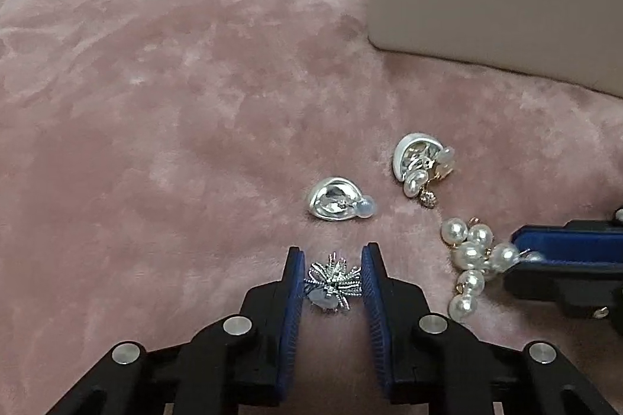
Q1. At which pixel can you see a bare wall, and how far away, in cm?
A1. There isn't a bare wall in this view.

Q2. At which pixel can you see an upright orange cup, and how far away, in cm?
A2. I can't find the upright orange cup in this picture.

Q3. Please estimate the real-world length of the silver teardrop earring at (337, 200), taking its longest visible dimension. Give it in cm.
A3. 2.6 cm

Q4. Work out how far the spiky silver brooch is from the camera's viewpoint. Give it in cm.
A4. 12.6 cm

Q5. How far into the scene is the pink plush blanket at (97, 90), counting from the camera (cm)?
A5. 17.2 cm

